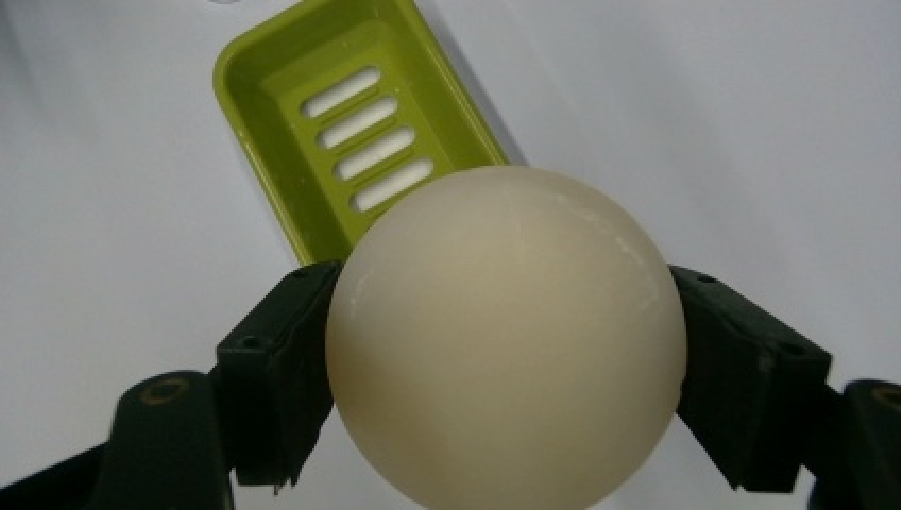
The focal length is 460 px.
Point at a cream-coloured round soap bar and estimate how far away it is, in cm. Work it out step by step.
Position in the image: (504, 345)
Edge pixels: (328, 338), (685, 338)
Size in the image = 685 − 328 = 357 px
Real size ≈ 6.3 cm
Distance = focal length × real size / size in the image = 460 × 6.3 / 357 = 8.1 cm
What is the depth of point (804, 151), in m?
0.211
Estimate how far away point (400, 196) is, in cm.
21.1
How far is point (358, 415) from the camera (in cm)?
8.2
